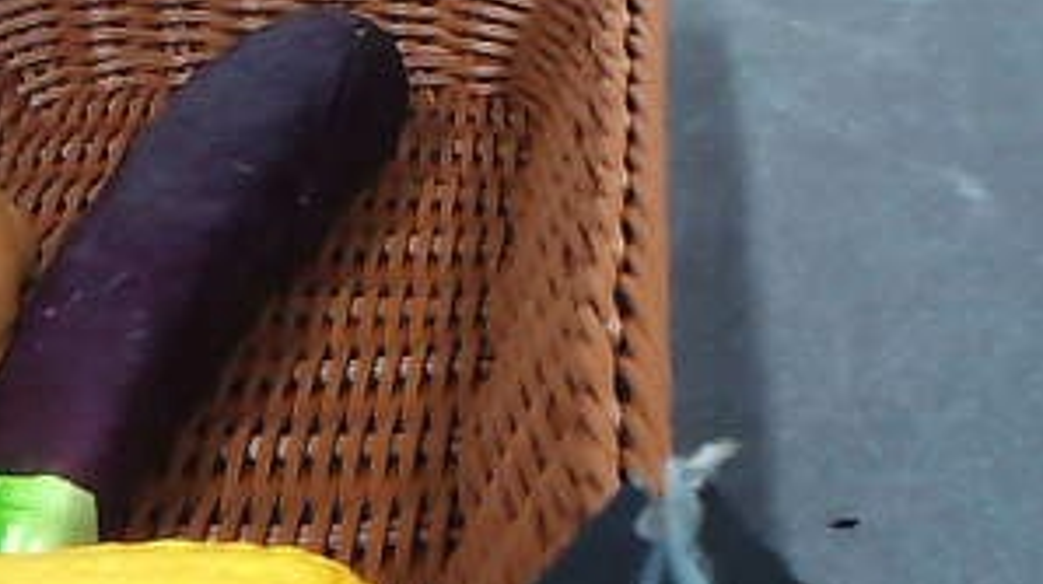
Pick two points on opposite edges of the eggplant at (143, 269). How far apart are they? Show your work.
Actual size ≈ 3.6 cm
Edge pixels: (80, 223), (239, 338)
Size in the image = √((239 − 80)² + (338 − 223)²) = 196 px
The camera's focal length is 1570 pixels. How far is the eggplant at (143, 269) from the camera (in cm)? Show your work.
Depth = focal length × actual size / size in the image = 1570 × 3.6 / 196 = 28.8 cm
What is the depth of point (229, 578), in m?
0.213
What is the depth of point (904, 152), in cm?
40.0
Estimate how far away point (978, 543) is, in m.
0.288
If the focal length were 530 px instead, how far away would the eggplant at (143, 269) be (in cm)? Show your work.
Depth = focal length × actual size / size in the image = 530 × 3.6 / 196 = 9.7 cm
